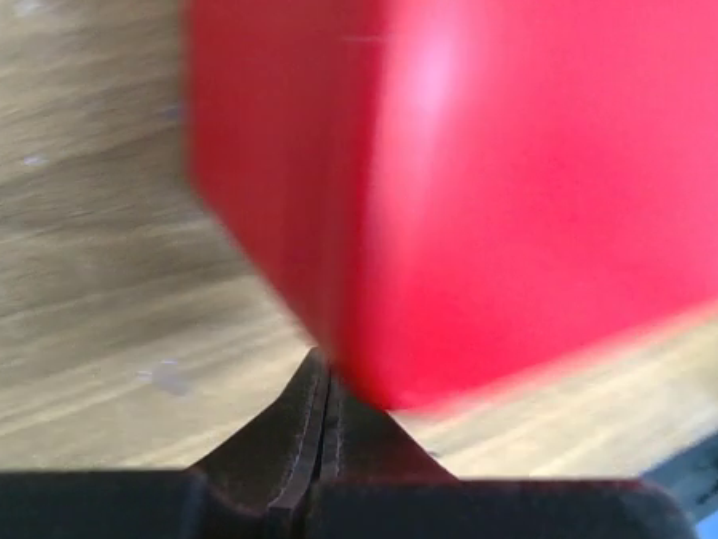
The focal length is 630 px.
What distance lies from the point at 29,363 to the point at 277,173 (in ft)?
0.28

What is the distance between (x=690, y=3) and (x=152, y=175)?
10.3cm

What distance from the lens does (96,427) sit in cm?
15.9

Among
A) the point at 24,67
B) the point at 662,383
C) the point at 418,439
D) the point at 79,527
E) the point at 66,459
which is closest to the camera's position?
the point at 79,527

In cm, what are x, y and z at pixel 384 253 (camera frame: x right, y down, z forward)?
(0.3, -0.2, 8.0)

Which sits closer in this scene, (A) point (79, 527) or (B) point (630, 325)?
(A) point (79, 527)

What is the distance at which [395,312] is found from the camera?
0.281ft

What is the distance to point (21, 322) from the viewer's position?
135 mm

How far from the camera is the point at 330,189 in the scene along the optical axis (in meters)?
0.08

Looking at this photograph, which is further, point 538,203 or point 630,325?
point 630,325

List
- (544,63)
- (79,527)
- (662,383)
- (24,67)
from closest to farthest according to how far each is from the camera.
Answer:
(79,527) → (544,63) → (24,67) → (662,383)

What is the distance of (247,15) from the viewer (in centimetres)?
9.5

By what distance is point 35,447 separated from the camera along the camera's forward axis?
0.501 feet

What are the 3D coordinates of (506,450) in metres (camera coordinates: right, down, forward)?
(0.065, 0.080, 0.276)

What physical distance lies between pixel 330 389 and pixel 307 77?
0.06m

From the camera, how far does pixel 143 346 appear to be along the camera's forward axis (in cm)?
15.4

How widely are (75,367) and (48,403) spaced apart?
1.2 cm

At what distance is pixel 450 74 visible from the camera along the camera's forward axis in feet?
0.24

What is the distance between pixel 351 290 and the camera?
85 millimetres

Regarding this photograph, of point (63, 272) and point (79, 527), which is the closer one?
point (79, 527)

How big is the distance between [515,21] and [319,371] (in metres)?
0.08

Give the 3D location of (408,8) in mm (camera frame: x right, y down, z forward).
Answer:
(5, -27, 66)
